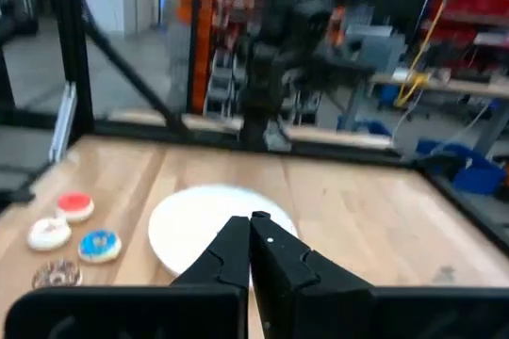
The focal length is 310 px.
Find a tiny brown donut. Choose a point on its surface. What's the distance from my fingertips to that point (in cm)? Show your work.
Where the fingertips would meet: at (248, 223), depth ≈ 10.9 cm
Tiny brown donut: at (60, 273), depth ≈ 32.0 cm
Forward = object depth - fingertip depth = 32.0 - 10.9 = 21.1 cm
Right of the fingertips ≈ -17.7 cm
Down from the fingertips ≈ 9.0 cm
Distance = √(forward² + right² + down²) = √(21.1² + (-17.7)² + 9.0²) = 29.0 cm
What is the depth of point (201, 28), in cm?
208.9
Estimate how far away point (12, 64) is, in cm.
299.5
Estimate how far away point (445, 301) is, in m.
0.04
